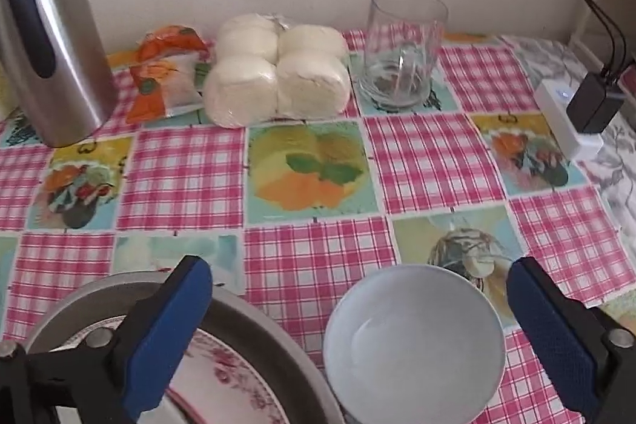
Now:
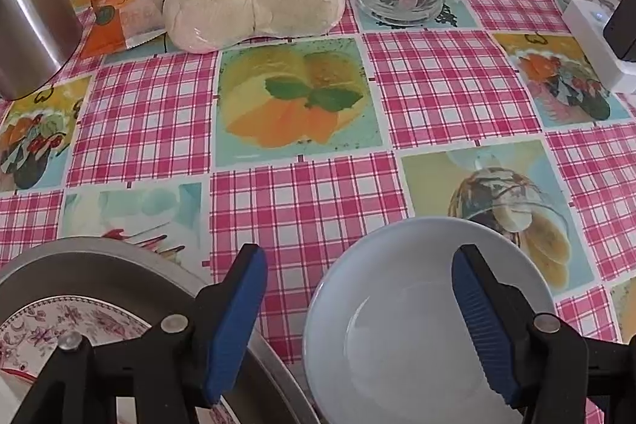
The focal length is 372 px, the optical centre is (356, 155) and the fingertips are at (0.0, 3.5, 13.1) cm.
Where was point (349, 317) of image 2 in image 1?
[353, 337]
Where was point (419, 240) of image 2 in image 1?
[406, 281]
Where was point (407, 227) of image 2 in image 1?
[397, 271]
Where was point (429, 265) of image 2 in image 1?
[415, 299]
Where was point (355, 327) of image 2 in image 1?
[357, 342]
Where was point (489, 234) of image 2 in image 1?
[460, 279]
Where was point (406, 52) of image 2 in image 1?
[398, 134]
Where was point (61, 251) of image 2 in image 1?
[123, 283]
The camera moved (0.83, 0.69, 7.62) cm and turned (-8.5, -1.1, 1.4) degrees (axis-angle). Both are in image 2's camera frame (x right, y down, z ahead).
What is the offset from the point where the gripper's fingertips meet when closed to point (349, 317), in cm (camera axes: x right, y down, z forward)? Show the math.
Match in image 1: (353, 337)
Lens distortion: too large to triangulate
Estimated depth: about 16.4 cm
Right of the camera: about -0.4 cm
Down from the camera: about 7.6 cm
Offset = (right, down, depth) - fingertips = (-0.4, 7.6, 16.4) - (0.0, 3.5, 13.1) = (-0.4, 4.1, 3.3) cm
Would the fingertips close on that exact spot? no
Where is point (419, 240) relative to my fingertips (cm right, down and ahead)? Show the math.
Match in image 1: (406, 281)
Lens distortion: too large to triangulate
Estimated depth: about 17.0 cm
Right of the camera = (x - centre x) * depth / focal length = (419 - 356) * 17.0 / 372 = 2.9 cm
Down from the camera = (y - centre y) * depth / focal length = (240 - 155) * 17.0 / 372 = 3.9 cm
Offset = (right, down, depth) - fingertips = (2.9, 3.9, 17.0) - (0.0, 3.5, 13.1) = (2.9, 0.4, 3.9) cm
Would the fingertips close on that exact spot? no
